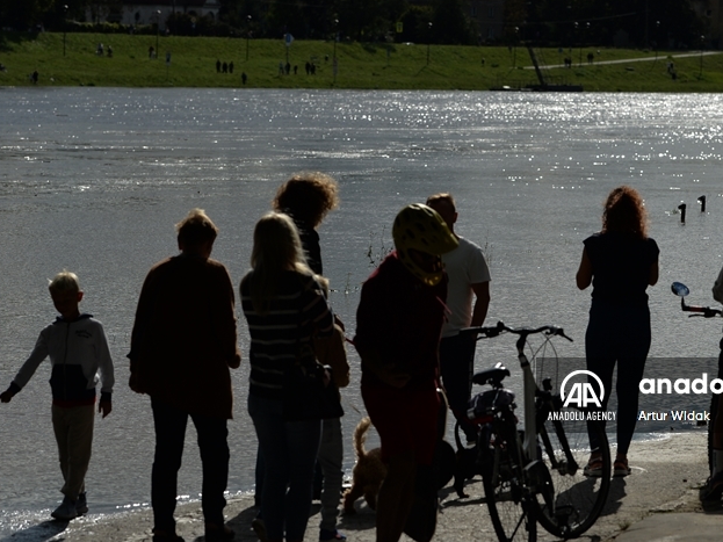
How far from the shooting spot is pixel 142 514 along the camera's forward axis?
9.03 metres

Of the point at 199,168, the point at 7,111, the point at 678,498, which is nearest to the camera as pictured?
the point at 678,498

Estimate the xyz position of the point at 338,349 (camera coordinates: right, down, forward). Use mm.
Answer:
(-105, 358, 7212)

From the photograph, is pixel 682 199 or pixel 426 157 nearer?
pixel 682 199

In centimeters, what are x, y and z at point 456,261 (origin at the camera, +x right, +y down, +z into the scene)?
(55, -5, 916)

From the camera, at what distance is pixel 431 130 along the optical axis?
65061 mm

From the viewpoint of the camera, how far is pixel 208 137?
2187 inches

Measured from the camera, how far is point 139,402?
1235 cm

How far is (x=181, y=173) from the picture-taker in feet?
128

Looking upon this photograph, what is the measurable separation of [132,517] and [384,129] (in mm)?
56795

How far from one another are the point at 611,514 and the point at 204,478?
217 cm

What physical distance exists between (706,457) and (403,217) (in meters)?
3.81

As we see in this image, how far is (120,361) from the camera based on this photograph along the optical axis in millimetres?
13804

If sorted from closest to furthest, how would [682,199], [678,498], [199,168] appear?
1. [678,498]
2. [682,199]
3. [199,168]

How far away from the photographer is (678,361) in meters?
14.1

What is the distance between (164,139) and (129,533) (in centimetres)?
4576

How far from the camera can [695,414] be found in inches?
473

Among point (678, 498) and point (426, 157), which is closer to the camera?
point (678, 498)

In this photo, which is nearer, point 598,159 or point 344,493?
point 344,493

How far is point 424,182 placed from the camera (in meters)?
36.7

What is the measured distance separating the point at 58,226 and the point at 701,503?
19.3m

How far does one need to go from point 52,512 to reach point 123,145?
1648 inches

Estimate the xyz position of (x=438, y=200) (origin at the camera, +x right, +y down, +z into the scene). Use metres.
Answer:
(0.43, -0.40, 8.93)
